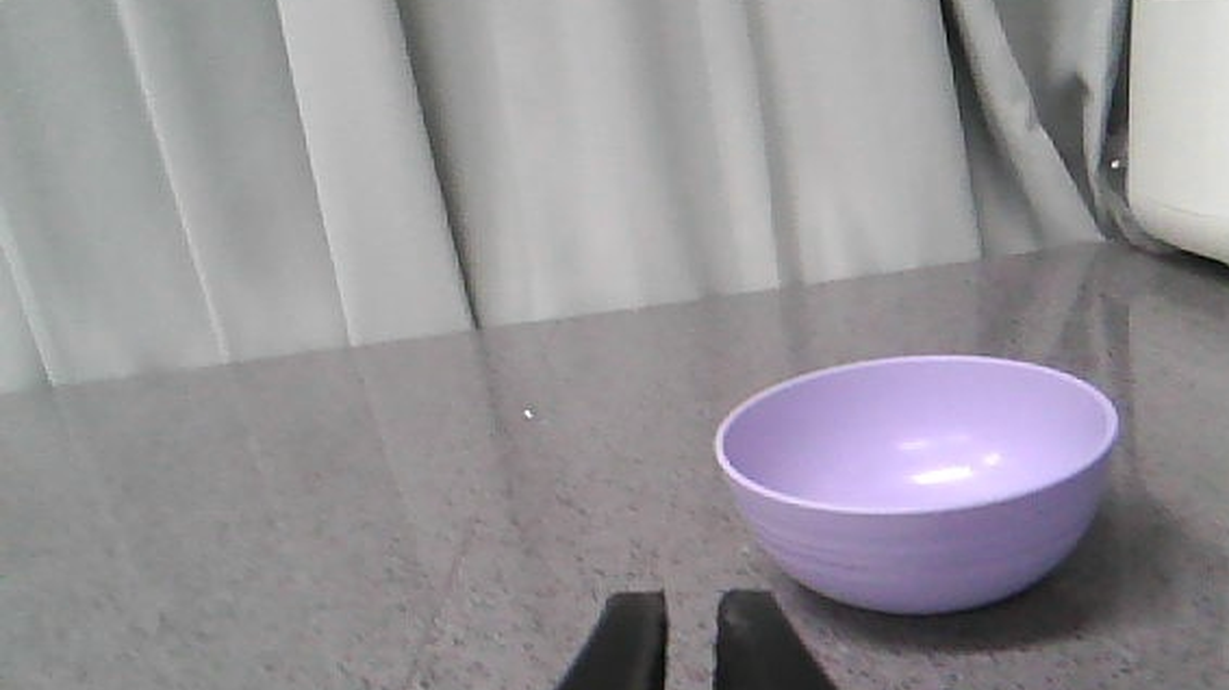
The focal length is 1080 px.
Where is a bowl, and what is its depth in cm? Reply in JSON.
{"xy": [915, 484], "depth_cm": 41.4}
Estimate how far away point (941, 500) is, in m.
0.408
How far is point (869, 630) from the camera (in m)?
0.359
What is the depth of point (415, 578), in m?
0.445
